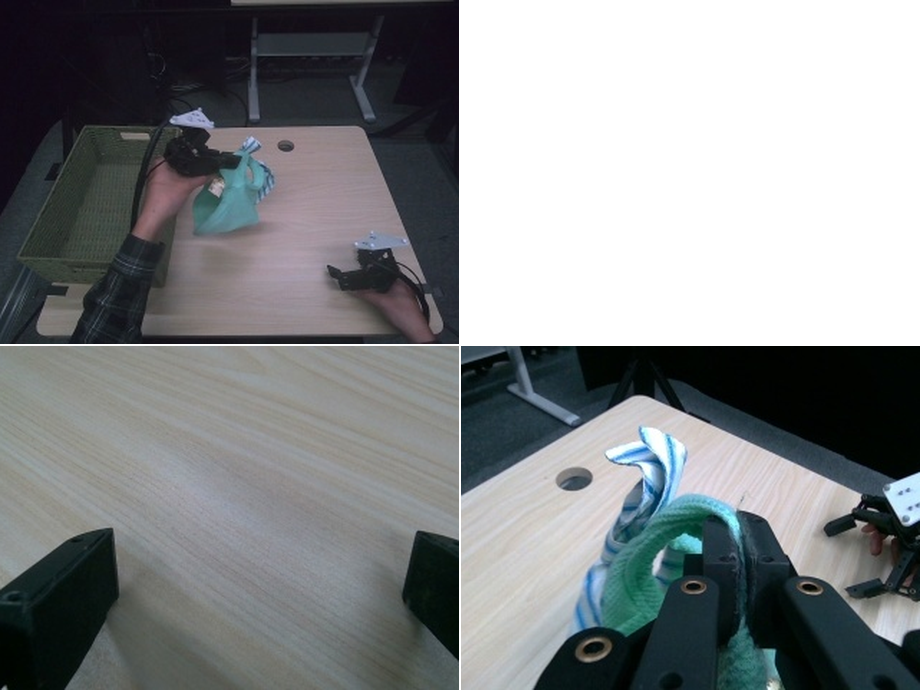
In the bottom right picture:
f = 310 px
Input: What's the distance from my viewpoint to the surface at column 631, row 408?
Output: Roughly 57.4 centimetres.
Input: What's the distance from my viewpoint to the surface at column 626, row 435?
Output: Roughly 52.1 centimetres.
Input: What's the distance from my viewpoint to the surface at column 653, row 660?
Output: Roughly 5.1 centimetres.
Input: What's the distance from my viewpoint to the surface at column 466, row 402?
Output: Roughly 162.2 centimetres.
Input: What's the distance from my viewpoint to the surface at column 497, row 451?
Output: Roughly 141.8 centimetres.
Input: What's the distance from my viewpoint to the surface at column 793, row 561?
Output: Roughly 39.2 centimetres.
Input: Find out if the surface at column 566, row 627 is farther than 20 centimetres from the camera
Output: yes
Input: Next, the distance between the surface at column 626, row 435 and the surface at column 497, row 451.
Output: 118.1 centimetres
